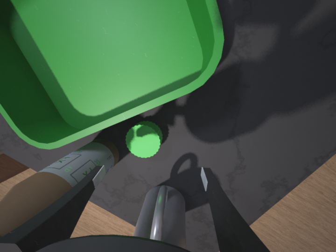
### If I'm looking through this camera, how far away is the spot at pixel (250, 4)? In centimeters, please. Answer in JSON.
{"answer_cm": 13.3}

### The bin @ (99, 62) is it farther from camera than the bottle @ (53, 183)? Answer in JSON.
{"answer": true}

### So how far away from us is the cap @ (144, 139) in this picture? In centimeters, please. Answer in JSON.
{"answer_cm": 16.4}

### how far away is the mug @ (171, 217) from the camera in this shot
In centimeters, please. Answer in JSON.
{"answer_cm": 15.7}

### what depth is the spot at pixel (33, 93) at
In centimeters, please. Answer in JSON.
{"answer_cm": 16.3}

